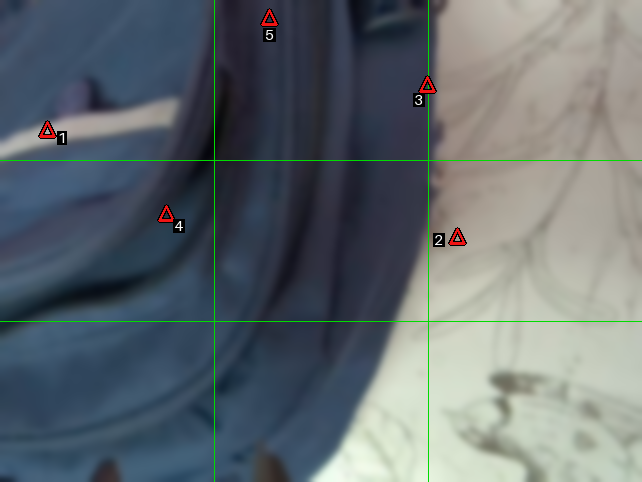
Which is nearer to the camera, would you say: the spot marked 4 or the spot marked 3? spot marked 4
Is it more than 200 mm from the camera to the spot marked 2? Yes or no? yes
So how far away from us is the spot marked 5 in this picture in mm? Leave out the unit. 184
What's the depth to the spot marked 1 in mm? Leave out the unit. 174
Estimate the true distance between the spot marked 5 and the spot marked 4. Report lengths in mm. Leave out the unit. 83
